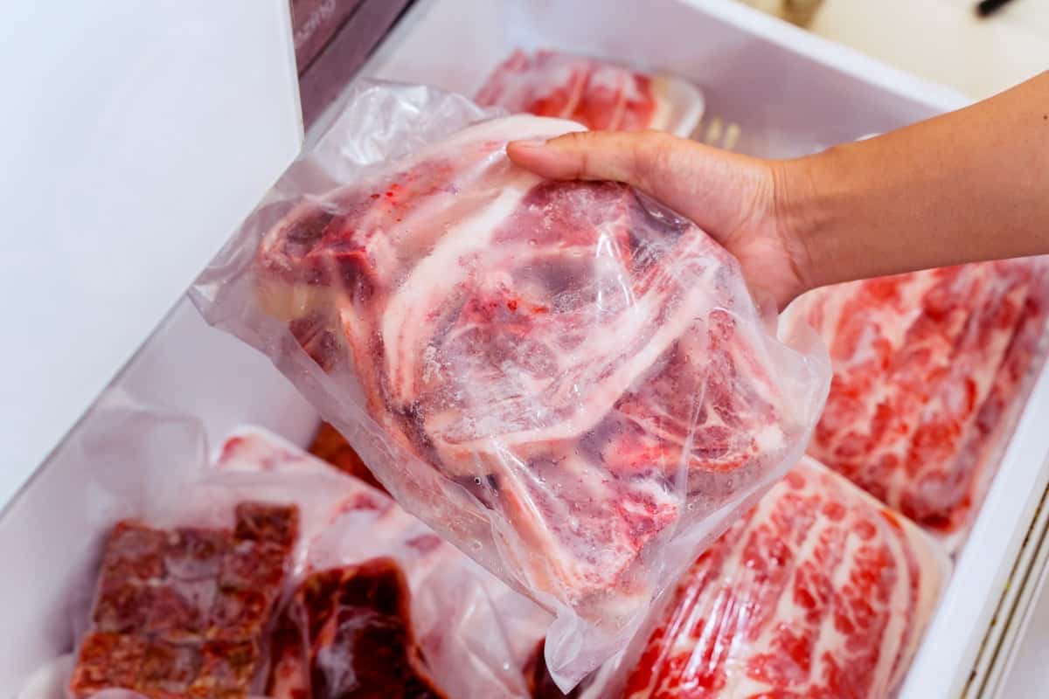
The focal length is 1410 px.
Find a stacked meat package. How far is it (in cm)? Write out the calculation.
Location: (593, 93)
Endpoints: (488, 79), (702, 109)
Apparent size = sqrt((702 - 488)^2 + (109 - 79)^2) = 216 px
Physical size: about 12.0 cm
Distance = focal length * physical size / apparent size = 1410 * 12.0 / 216 = 78.3 cm
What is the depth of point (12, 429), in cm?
43.4
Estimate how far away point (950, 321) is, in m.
0.70
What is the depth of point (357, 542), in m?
0.66
